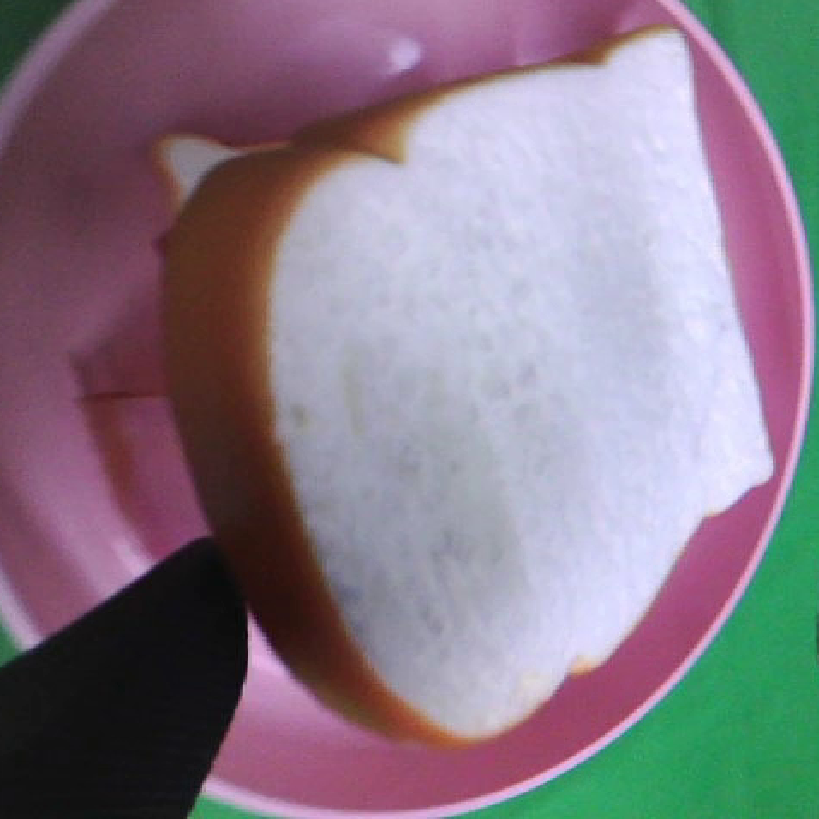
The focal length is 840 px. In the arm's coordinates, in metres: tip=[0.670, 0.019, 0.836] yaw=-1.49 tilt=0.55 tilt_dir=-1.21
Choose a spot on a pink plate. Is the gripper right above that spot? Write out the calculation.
Pink plate: pixel (88, 485)
Going straight down, the gripper lands at: (324, 428)
Gap right in the picture ≈ -0.049 m
Gap up in the picture ≈ -0.003 m
Picture right, in the arm's axes = (cos(yaw), sin(yaw)) = (cos(-1.49), sin(-1.49)) = (0.081, -0.997)
Picture up, in the arm's axes = (-sin(yaw), cos(yaw)) = (0.997, 0.081)
Move = gap right × picture right + gap up × picture up = -0.049 × (0.081, -0.997) + (-0.003) × (0.997, 0.081) = (-0.007, 0.049) m
Goal = tip + move = (0.670, 0.019) + (-0.007, 0.049) = (0.663, 0.068) m
Distance to move = √((-0.007)² + 0.049²) = 0.049 m
Lined up (within 0.02 m)? 0.049 ≥ 0.02, so no
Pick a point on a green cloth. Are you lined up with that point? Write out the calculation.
Green cloth: pixel (747, 741)
Going straight down, the gripper lands at: (324, 428)
Gap right in the picture ≈ 0.156 m
Gap up in the picture ≈ -0.140 m
Picture right, in the arm's axes = (cos(yaw), sin(yaw)) = (cos(-1.49), sin(-1.49)) = (0.081, -0.997)
Picture up, in the arm's axes = (-sin(yaw), cos(yaw)) = (0.997, 0.081)
Move = gap right × picture right + gap up × picture up = 0.156 × (0.081, -0.997) + (-0.140) × (0.997, 0.081) = (-0.127, -0.167) m
Goal = tip + move = (0.670, 0.019) + (-0.127, -0.167) = (0.543, -0.148) m
Distance to move = √((-0.127)² + (-0.167)²) = 0.210 m
Lined up (within 0.02 m)? 0.210 ≥ 0.02, so no
